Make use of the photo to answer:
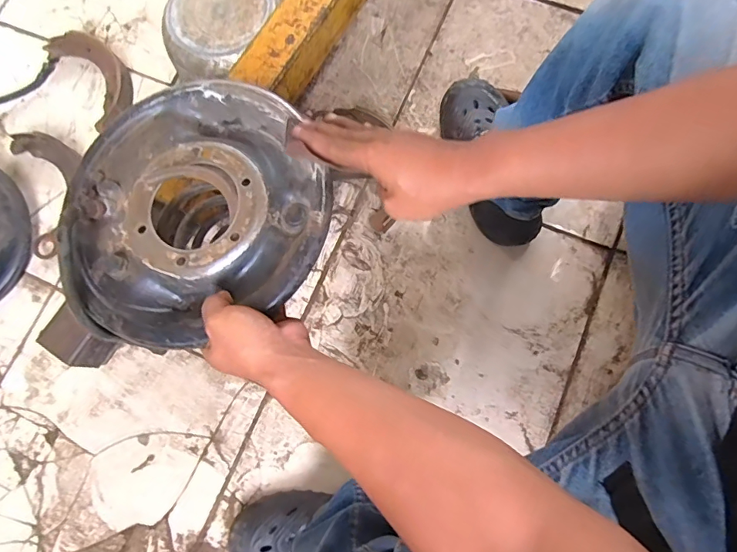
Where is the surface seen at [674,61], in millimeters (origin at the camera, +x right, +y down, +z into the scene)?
(227, -159, 343)

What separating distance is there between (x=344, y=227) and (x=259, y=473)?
1.305 feet

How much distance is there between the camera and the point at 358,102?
812 mm

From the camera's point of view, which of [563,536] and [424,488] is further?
[424,488]

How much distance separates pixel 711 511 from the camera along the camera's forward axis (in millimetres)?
296

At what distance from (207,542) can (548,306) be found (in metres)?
0.610

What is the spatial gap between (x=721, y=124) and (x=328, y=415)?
11.85 inches

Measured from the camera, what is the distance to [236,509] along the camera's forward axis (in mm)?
675

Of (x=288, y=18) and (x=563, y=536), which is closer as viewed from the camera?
(x=563, y=536)

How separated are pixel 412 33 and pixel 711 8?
598 millimetres

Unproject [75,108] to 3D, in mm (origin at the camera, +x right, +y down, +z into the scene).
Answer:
(-519, -297, 820)

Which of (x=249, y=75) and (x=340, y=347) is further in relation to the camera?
(x=340, y=347)

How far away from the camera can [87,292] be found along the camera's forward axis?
0.439m

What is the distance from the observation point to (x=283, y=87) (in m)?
0.653

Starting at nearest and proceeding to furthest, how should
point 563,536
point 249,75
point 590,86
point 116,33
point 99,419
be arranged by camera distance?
point 563,536 → point 590,86 → point 249,75 → point 99,419 → point 116,33

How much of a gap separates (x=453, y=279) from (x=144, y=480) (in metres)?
0.555

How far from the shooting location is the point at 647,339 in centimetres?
38.6

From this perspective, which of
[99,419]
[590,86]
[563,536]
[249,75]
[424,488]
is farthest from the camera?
[99,419]

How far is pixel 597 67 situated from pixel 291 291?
34.2cm

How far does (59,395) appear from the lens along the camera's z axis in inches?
28.29

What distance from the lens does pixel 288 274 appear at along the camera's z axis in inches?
16.24

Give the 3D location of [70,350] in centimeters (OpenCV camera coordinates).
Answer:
(-37.3, 9.3, 58.1)

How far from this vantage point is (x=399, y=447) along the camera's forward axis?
0.292m
